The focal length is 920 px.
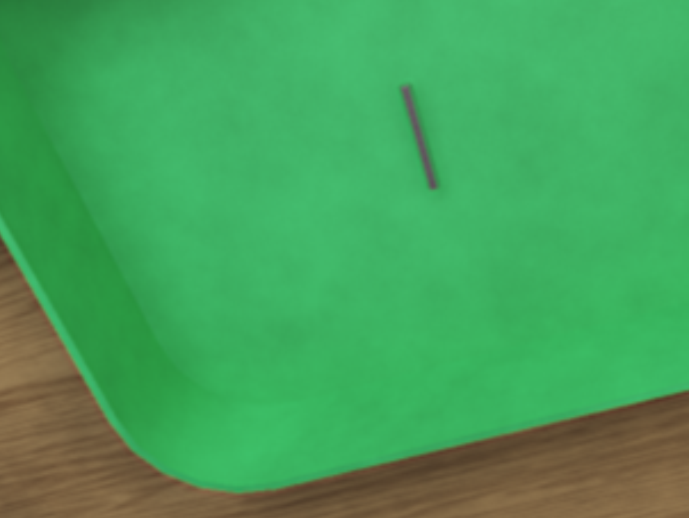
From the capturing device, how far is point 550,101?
0.374 m

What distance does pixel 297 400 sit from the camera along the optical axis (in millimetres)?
463

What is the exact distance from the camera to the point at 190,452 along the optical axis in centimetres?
42.8

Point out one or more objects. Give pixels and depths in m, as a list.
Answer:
- bin (539, 44): 0.364 m

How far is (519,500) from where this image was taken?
48.0 centimetres

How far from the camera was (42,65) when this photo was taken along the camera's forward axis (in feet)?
1.301

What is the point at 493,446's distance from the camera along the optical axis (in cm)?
46.6

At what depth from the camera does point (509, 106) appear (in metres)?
0.378
